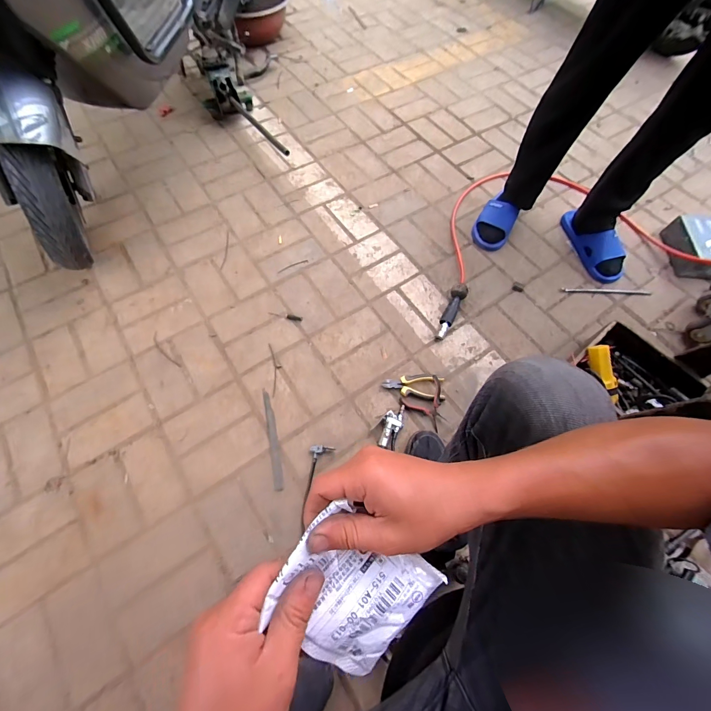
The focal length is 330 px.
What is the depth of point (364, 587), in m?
0.223
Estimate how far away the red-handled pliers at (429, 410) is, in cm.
77.0
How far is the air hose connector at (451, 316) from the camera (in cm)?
87.6
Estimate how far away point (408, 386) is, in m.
0.771
